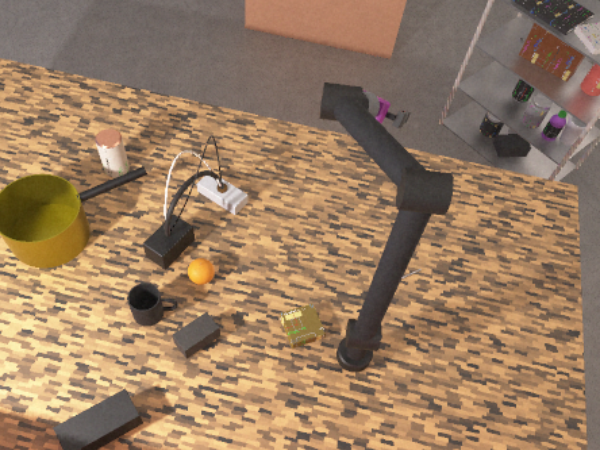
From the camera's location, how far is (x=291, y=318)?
1.309m

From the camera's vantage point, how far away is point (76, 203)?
1.429 metres

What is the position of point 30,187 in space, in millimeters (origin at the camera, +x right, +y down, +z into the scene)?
(-664, -90, 1395)

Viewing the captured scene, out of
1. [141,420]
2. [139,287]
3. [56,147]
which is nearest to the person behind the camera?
[141,420]

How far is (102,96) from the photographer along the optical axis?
1705mm

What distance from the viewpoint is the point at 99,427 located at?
1.096 metres

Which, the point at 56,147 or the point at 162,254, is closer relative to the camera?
the point at 162,254

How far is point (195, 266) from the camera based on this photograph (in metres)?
1.332

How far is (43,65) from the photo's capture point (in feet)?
8.710

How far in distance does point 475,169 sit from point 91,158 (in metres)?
1.077

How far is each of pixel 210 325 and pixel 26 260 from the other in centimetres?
47.6

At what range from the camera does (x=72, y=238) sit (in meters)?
1.330

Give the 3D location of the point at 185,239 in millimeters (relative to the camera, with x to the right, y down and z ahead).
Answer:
(-283, 39, 1395)

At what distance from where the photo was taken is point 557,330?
1.388 metres

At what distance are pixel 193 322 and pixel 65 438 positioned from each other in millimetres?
354

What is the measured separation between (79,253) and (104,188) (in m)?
0.176
